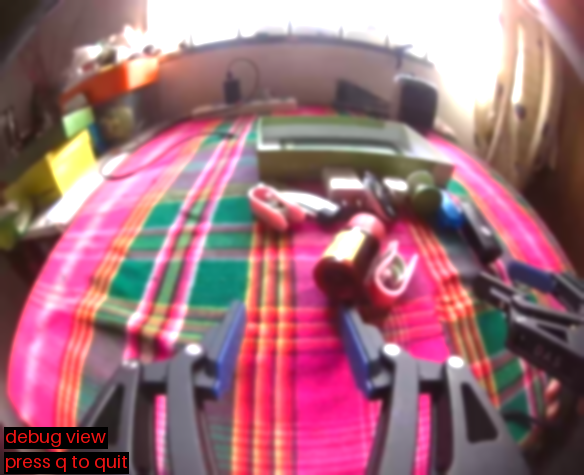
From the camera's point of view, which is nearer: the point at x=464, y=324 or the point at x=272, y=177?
The point at x=464, y=324
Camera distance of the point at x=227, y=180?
0.229 m
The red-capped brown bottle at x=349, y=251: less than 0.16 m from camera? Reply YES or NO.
YES
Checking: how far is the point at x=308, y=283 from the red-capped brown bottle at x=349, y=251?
0.038 m
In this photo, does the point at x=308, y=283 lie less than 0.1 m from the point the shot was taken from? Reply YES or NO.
NO
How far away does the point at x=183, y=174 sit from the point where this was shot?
0.247 m
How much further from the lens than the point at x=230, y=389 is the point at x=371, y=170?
0.123 m
